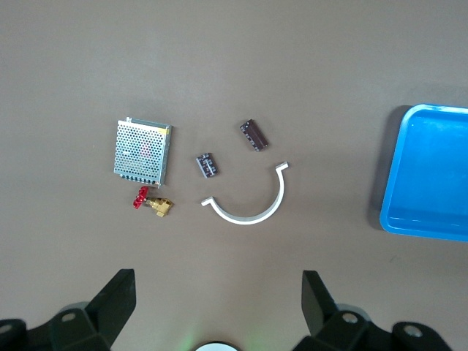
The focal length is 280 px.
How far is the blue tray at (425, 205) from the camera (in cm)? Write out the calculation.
Real span ≈ 26.4 cm
Opposite edges: (423, 236), (435, 105)
Span in the image = sqrt((435 - 423)^2 + (236 - 105)^2) = 132 px
Distance from the camera = focal length * real span / span in the image = 280 * 26.4 / 132 = 56.0 cm
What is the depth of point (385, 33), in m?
0.53
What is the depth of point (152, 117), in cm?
59.2
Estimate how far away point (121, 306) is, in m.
0.13
